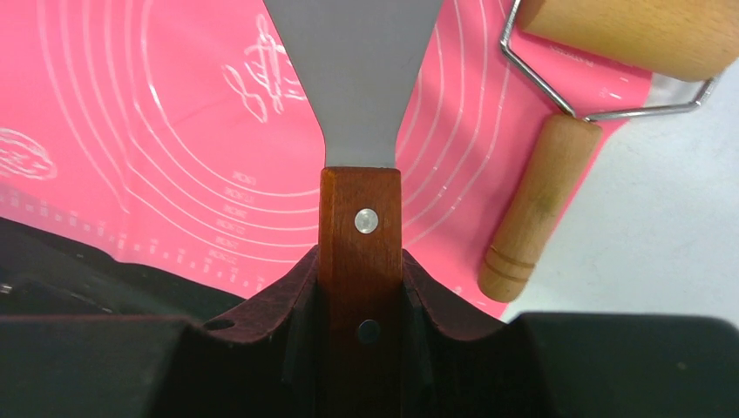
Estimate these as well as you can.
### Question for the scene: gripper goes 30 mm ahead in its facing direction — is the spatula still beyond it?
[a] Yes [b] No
b

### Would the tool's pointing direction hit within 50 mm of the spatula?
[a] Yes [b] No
b

